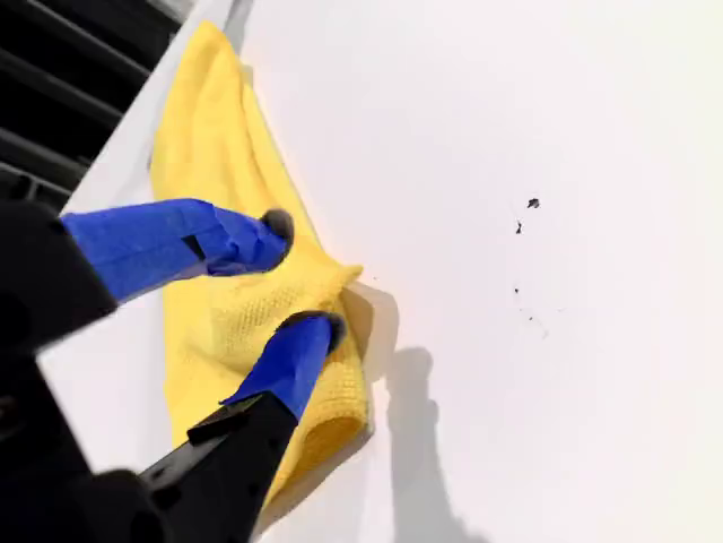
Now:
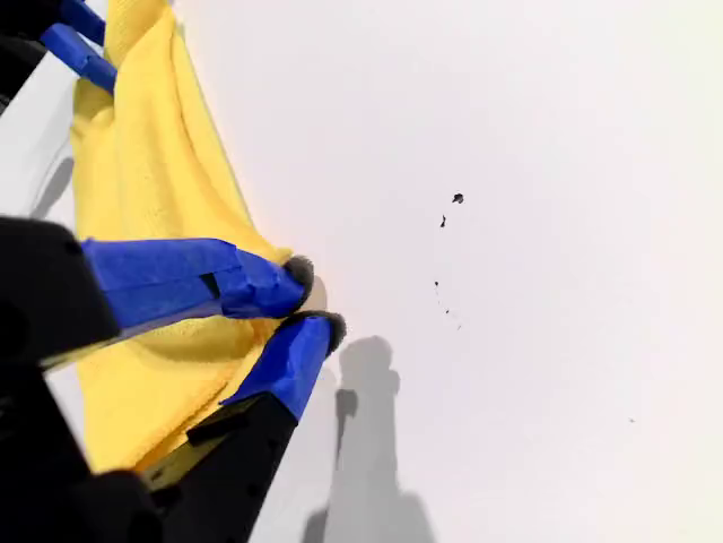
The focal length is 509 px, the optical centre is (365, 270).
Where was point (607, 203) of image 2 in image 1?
[704, 191]
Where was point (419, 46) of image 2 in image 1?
[480, 58]
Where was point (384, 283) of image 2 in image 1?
[459, 294]
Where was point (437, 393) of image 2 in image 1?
[526, 405]
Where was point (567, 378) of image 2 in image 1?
[677, 382]
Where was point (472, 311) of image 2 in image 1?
[559, 316]
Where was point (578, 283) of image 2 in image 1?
[680, 278]
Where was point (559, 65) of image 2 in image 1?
[635, 56]
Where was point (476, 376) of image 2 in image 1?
[569, 385]
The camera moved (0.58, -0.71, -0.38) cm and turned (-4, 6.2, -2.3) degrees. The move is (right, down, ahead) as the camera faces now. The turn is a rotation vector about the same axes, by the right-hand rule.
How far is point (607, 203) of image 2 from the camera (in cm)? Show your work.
Same point in image 1: (704, 191)
Lens distortion: small
Corrected for the turn = (704, 191) rotated by (4, -6.2, 2.3) degrees = (636, 172)
Disparity in y = 172 - 203 = -31 px
Pixels from centre = 172 - 270 = -98 px
Depth = (focal length * move down - pixels from centre * move ahead) / disparity = (509 * (-0.71) - (-98) * (-0.38)) / (-31) = (-361.39 - 37.24) / (-31) = -398.63 / (-31) = 12.9 cm
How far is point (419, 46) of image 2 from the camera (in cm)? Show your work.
Same point in image 1: (480, 58)
Lens distortion: small
Corrected for the turn = (480, 58) rotated by (4, -6.2, 2.3) degrees = (435, 23)
Disparity in y = 23 - 46 = -23 px
Pixels from centre = 23 - 270 = -247 px
Depth = (focal length * move down - pixels from centre * move ahead) / disparity = (509 * (-0.71) - (-247) * (-0.38)) / (-23) = (-361.39 - 93.86) / (-23) = -455.25 / (-23) = 19.8 cm
